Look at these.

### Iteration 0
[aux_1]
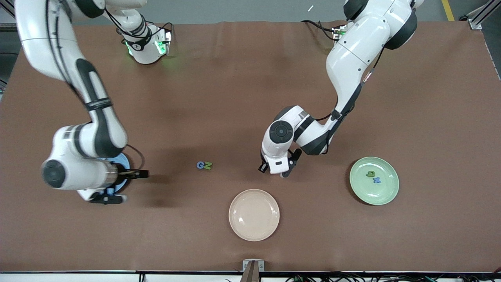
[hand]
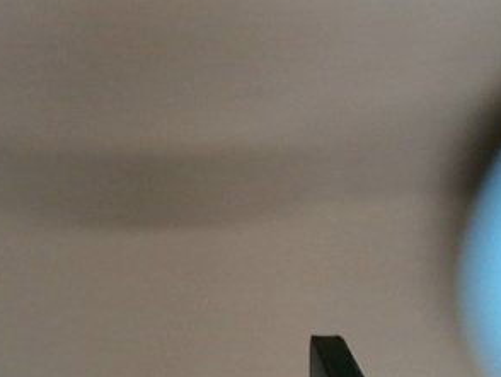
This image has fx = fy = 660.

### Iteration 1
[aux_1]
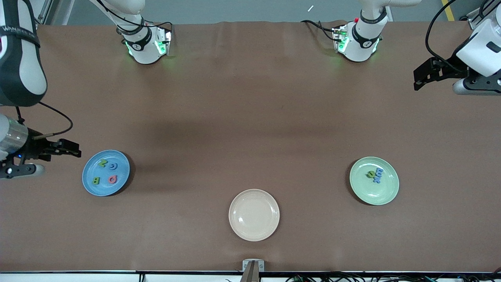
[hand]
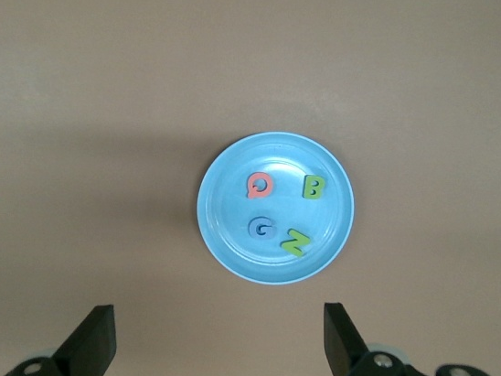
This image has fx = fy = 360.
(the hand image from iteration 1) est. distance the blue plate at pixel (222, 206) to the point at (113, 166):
15.3 cm
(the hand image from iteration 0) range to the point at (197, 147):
25.0 cm
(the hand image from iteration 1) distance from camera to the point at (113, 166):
46.2 cm
